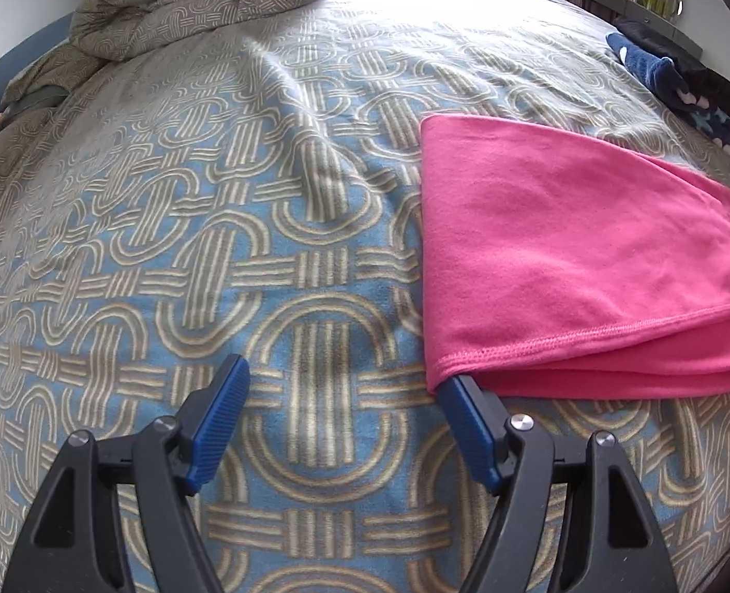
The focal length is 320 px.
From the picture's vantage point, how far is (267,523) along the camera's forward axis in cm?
9.6

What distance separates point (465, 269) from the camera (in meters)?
0.120

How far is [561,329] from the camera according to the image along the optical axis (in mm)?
102

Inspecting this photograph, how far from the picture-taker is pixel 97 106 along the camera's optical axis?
0.988ft

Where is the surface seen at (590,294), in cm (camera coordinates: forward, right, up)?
(10.6, 9.2, 0.0)

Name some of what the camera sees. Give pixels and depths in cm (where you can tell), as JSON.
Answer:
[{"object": "shelf", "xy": [648, 18]}, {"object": "patterned bedspread", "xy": [198, 211], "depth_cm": 17.7}]

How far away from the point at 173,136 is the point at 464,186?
0.824ft

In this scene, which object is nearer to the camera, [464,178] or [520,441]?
[520,441]

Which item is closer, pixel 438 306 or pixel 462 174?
pixel 438 306

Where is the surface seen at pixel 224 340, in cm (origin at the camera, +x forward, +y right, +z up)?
(13.5, -6.4, -2.1)

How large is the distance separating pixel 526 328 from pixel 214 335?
0.435 ft

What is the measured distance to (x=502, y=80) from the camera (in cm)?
21.8

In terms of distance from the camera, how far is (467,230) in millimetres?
127

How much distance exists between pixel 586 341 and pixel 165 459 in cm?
13.8

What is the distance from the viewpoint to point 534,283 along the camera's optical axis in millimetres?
112

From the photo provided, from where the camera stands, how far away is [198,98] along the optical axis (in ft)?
0.826

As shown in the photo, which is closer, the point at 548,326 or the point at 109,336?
the point at 548,326

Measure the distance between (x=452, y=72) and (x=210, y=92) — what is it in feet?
0.804
